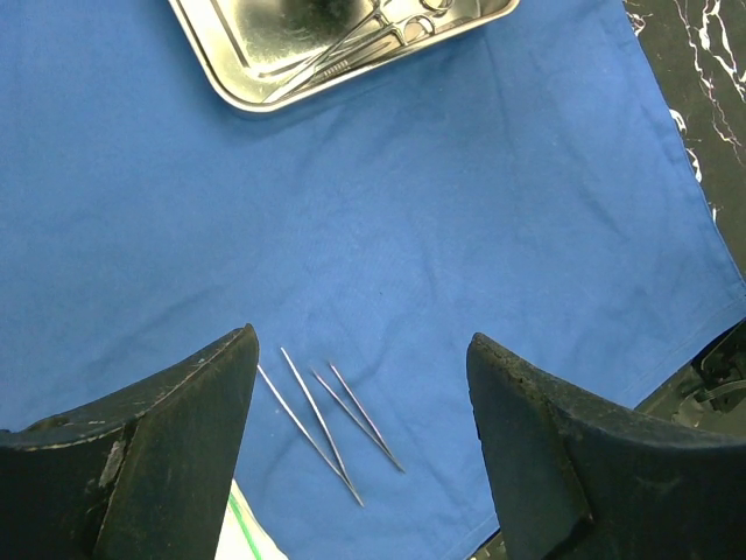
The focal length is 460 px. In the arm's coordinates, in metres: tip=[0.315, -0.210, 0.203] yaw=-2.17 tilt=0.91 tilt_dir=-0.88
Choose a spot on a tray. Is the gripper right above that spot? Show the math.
Tray: at (268, 53)
Spot straight below the gripper: (277, 306)
Offset right in the image ≈ -0.007 m
Offset up in the image ≈ 0.177 m
Image right, in the arm's axes = (cos(yaw), sin(yaw)) = (cos(-2.17), sin(-2.17)) = (-0.564, -0.826)
Image up, in the arm's axes = (-sin(yaw), cos(yaw)) = (0.826, -0.564)
Move = offset right · image right + offset up · image up = -0.007 · (-0.564, -0.826) + 0.177 · (0.826, -0.564) = (0.150, -0.094) m
Target = tip + move = (0.315, -0.210) + (0.150, -0.094) = (0.465, -0.304) m
Length of the move = √(0.150² + (-0.094)²) = 0.177 m
Lined up (within 0.02 m)? 0.177 ≥ 0.02, so no
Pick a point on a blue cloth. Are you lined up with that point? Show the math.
Blue cloth: at (495, 186)
Spot straight below the gripper: (277, 306)
Offset right in the image ≈ 0.175 m
Offset up in the image ≈ 0.094 m
Image right, in the arm's axes = (cos(yaw), sin(yaw)) = (cos(-2.17), sin(-2.17)) = (-0.564, -0.826)
Image up, in the arm's axes = (-sin(yaw), cos(yaw)) = (0.826, -0.564)
Move = offset right · image right + offset up · image up = 0.175 · (-0.564, -0.826) + 0.094 · (0.826, -0.564) = (-0.021, -0.198) m
Target = tip + move = (0.315, -0.210) + (-0.021, -0.198) = (0.294, -0.408) m
Length of the move = √((-0.021)² + (-0.198)²) = 0.199 m
Lined up (within 0.02 m)? 0.199 ≥ 0.02, so no
